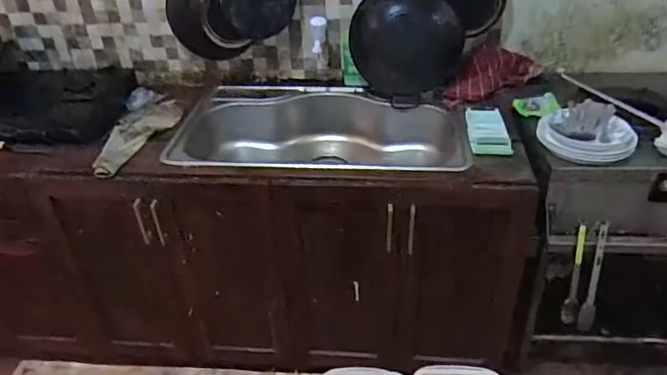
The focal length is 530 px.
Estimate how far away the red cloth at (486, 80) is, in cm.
161.9
